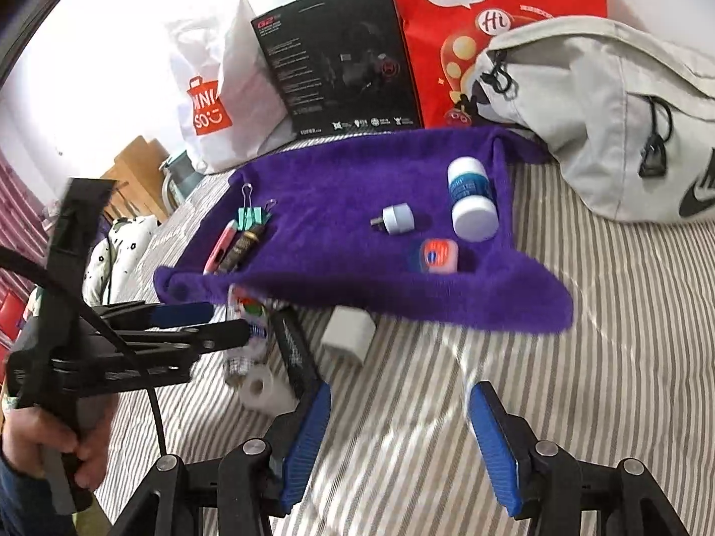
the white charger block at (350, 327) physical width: 0.031 meters.
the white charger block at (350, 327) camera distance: 0.199 meters.
